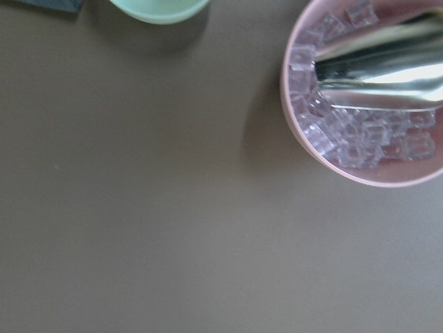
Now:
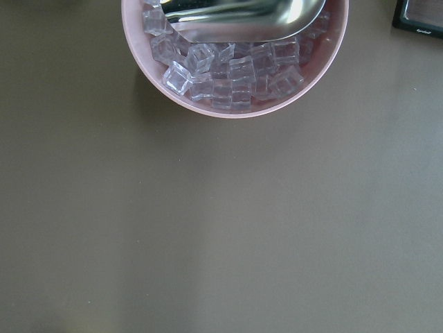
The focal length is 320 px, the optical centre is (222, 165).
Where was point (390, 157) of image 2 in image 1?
out of view
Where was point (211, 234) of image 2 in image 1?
[335, 296]
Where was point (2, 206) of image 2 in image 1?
[117, 276]
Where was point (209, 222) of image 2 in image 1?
[333, 285]
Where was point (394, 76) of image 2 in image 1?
out of view
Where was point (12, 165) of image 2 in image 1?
[130, 231]
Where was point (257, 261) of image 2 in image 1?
[378, 321]
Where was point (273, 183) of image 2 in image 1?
[393, 245]
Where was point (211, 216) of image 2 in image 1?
[335, 278]
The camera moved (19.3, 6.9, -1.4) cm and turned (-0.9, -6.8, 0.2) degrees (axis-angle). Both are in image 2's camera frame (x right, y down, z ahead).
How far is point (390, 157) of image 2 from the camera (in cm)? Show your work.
Match in image 1: out of view, so can't triangulate
Depth by eye ~ 37.4 cm
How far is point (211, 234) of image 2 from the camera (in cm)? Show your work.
Match in image 1: (335, 296)
Lens distortion: small
With the camera's turn undone = (335, 296) rotated by (0.9, 6.8, -0.2) degrees = (379, 296)
Parallax in x = 379 - 211 = 168 px
Pixels from centre = 379 - 222 = 157 px
Depth = (focal length * move right - pixels from centre * move ahead) / parallax = (320 * 19.3 - 157 * (-1.4)) / 168 = (6176 - (-219.8)) / 168 = 6395.8 / 168 = 38.1 cm
